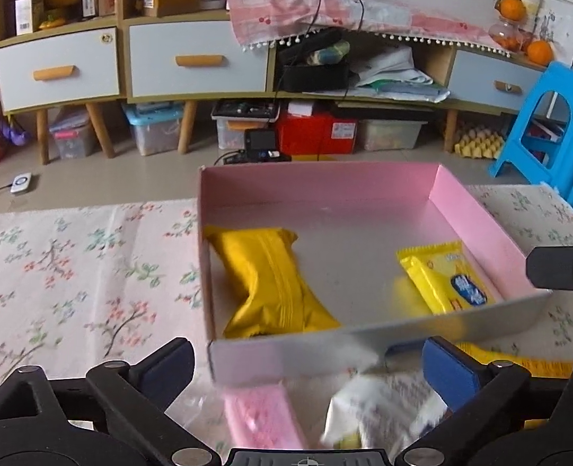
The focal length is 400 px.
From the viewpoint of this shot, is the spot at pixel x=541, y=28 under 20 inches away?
no

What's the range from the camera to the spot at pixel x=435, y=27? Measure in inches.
39.2

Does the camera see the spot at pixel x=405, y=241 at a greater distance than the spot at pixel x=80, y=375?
yes

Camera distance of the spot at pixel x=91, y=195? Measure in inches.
37.1

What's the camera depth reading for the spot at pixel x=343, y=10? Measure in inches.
36.9

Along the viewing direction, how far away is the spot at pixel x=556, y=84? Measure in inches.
35.7

